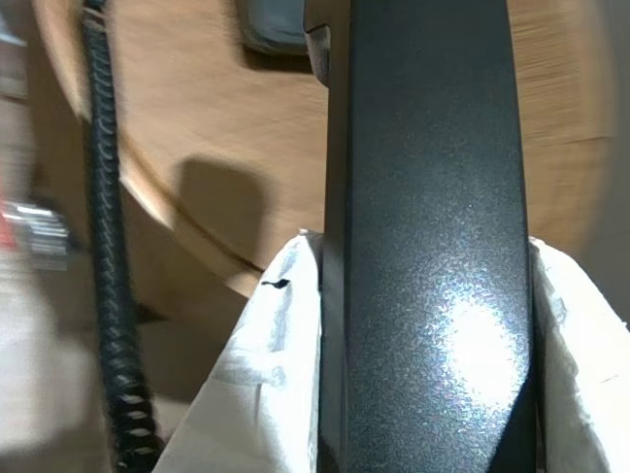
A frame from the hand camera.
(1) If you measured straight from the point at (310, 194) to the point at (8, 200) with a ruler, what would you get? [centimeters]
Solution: 62.6 centimeters
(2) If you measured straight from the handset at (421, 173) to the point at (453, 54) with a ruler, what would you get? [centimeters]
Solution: 2.7 centimeters
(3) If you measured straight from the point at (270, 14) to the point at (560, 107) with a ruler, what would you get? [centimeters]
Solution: 26.3 centimeters
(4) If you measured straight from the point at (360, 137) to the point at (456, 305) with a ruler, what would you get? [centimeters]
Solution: 3.3 centimeters
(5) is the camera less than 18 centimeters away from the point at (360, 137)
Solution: Yes
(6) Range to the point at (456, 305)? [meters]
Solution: 0.093 meters
